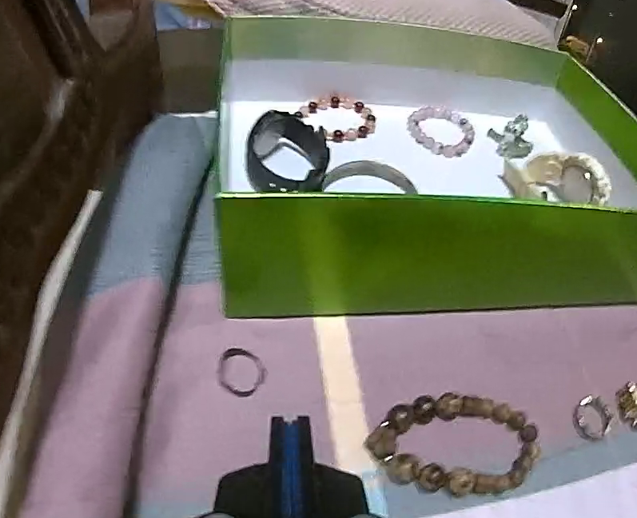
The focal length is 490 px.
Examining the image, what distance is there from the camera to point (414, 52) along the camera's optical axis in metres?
0.342

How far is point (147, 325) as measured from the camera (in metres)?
0.187

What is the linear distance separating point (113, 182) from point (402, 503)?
20.4cm

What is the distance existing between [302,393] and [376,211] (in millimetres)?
81

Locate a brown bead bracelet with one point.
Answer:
(454, 443)

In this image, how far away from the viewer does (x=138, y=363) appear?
0.175 meters

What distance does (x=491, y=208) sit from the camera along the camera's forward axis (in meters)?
0.188

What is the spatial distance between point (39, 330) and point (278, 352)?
0.104 meters

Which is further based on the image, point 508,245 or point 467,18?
point 467,18

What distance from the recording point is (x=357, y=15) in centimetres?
35.3

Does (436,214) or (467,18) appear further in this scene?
(467,18)

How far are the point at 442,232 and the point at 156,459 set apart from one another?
14.4 centimetres

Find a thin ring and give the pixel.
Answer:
[240,372]

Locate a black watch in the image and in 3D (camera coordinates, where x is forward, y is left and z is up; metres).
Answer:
[287, 151], at (0.297, 0.019, 0.066)

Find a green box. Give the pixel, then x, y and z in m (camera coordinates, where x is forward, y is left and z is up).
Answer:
(443, 261), at (0.208, -0.054, -0.001)

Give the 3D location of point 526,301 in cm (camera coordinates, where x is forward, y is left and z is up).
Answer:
(24.0, -10.9, -2.0)

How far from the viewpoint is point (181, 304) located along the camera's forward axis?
220 millimetres

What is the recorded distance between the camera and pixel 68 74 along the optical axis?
0.553 ft

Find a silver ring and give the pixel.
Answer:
[591, 416]

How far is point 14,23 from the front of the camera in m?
0.132

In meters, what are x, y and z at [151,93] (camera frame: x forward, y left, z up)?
(0.270, 0.098, 0.101)

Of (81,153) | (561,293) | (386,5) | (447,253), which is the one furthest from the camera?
(386,5)
